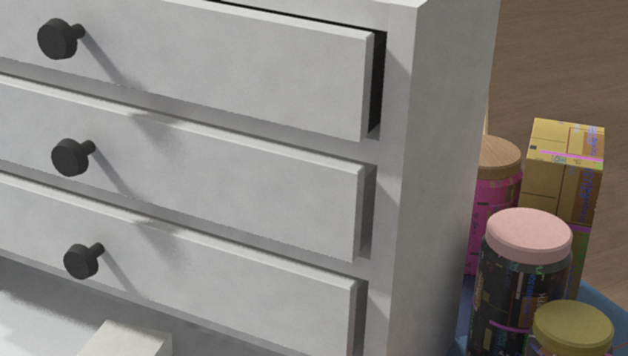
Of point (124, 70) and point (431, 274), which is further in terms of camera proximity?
point (431, 274)

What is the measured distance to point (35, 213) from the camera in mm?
704

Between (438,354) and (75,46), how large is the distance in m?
0.401

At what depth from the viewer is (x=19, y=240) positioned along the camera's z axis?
2.386 ft

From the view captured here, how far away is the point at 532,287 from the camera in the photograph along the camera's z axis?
0.716 metres

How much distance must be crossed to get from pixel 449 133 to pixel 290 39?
15.6 cm

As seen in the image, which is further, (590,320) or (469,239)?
(469,239)

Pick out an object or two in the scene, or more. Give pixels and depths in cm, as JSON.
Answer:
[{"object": "jar", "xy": [516, 278], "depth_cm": 71.6}]

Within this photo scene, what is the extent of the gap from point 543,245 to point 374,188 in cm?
18.7

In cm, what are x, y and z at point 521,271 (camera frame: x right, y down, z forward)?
(16.4, 7.4, 71.2)

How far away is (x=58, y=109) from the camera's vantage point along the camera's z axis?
2.118ft

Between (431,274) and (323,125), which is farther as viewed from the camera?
(431,274)

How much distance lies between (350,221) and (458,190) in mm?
158

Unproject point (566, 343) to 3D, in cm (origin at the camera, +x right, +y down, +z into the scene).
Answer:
(18.5, 12.0, 65.8)

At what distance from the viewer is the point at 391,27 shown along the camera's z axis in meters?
0.515

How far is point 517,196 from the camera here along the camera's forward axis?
886mm

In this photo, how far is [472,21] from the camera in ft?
2.027

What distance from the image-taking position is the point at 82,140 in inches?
25.51
